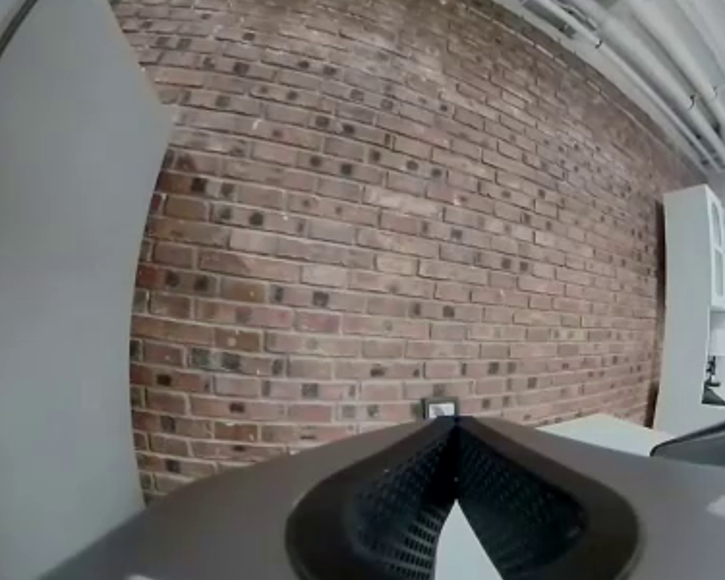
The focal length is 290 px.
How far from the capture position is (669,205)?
0.950m

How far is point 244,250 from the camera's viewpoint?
0.701 metres

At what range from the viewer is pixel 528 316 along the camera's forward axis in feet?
2.776

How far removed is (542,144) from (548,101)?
23.1 cm

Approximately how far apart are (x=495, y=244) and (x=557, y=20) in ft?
3.869

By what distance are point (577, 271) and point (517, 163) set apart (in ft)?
1.550

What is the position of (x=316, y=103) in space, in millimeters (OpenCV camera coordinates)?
(-147, -492, 727)

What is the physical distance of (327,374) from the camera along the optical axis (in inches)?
28.86

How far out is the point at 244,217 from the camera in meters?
0.700

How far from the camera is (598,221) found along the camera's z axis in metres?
0.923

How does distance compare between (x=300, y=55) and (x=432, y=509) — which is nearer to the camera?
(x=432, y=509)

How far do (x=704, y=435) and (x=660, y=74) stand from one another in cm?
186.4

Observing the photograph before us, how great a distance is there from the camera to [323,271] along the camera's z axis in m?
0.733

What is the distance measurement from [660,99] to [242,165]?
2.090 meters

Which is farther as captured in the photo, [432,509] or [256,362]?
[256,362]

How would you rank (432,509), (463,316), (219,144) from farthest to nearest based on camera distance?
(463,316)
(219,144)
(432,509)

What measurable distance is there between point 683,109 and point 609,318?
152.4 centimetres

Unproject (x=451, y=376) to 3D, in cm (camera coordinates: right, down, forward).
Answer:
(24.5, 25.0, 79.2)

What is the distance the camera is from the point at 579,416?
89.7cm

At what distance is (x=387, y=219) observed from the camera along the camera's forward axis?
0.762m

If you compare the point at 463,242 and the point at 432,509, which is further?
the point at 463,242

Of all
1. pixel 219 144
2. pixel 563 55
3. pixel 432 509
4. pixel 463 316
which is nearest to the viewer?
pixel 432 509

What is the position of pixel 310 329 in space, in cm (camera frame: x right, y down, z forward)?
(-12.7, 9.5, 72.6)
